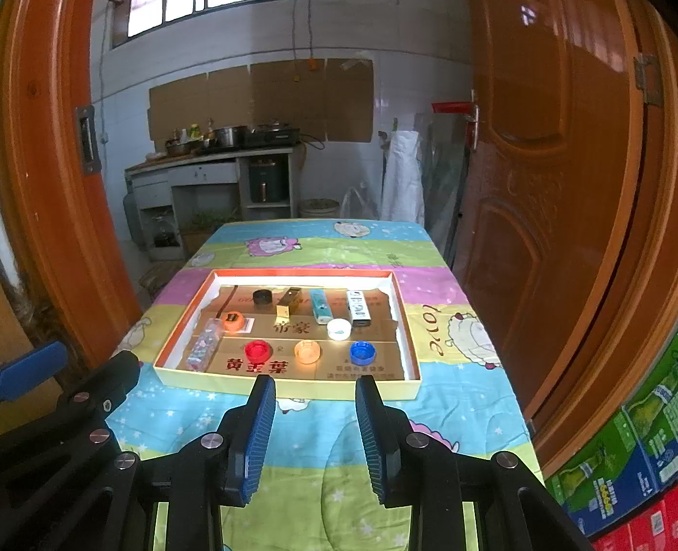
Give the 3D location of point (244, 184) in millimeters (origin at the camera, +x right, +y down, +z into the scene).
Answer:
(-589, -587, 1777)

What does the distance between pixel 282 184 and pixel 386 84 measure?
3.562 ft

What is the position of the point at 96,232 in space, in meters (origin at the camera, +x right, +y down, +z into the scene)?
(-0.327, -0.070, 0.307)

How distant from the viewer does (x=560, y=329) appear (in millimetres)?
501

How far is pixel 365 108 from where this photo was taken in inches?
76.91

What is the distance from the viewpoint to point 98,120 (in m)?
1.822

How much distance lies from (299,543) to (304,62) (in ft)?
7.883

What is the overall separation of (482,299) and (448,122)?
1.267m

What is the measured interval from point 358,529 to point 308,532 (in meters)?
0.041

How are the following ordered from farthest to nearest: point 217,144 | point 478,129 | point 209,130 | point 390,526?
point 209,130
point 217,144
point 478,129
point 390,526

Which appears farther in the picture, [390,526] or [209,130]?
[209,130]

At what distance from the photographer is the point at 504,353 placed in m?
0.757

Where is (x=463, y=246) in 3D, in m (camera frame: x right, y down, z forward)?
(0.527, -0.129, 1.187)

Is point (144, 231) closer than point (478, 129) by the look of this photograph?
No

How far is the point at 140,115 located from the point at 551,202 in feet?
9.164

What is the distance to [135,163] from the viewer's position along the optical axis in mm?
2066

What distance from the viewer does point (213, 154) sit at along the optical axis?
1.613 metres

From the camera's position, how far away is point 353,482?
8.47 inches

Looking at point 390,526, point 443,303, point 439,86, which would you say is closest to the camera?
point 390,526

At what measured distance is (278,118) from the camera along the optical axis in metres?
1.982

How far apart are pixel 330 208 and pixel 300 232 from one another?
135.3cm

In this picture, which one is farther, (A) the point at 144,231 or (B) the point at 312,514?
(A) the point at 144,231

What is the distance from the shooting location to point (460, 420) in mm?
273
